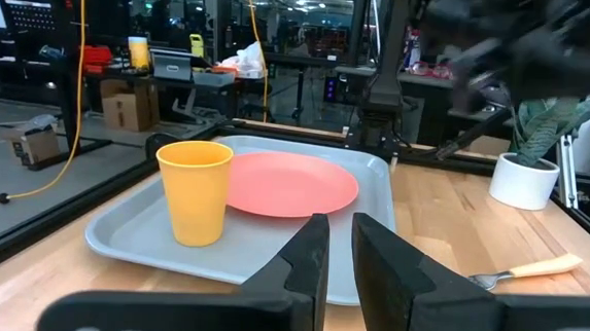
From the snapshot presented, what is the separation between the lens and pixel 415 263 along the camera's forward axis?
6.8 cm

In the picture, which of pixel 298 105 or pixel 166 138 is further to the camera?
pixel 298 105

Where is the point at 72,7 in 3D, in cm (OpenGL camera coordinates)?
(-139.1, 98.9, -213.8)

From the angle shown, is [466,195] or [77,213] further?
[466,195]

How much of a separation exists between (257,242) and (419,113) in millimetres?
917

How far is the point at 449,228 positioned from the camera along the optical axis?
482 millimetres

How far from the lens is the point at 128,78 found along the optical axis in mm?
2158

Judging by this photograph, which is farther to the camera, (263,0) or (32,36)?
(263,0)

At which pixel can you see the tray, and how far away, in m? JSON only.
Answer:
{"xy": [130, 230], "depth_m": 0.409}

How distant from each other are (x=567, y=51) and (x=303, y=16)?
3.466 meters

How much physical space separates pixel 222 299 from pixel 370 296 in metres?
0.056

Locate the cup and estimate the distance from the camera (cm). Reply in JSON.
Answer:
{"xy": [195, 189], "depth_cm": 35.6}

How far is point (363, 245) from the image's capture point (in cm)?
8.5

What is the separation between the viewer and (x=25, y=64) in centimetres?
224.4

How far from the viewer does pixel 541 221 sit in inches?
20.99

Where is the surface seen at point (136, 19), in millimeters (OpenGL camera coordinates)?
(-1600, 1483, -3432)

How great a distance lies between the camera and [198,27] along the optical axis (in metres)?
3.561

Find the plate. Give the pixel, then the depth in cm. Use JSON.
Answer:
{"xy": [288, 182], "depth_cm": 56.3}

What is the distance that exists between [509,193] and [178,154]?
0.554 meters

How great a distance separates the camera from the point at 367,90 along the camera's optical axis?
680 mm
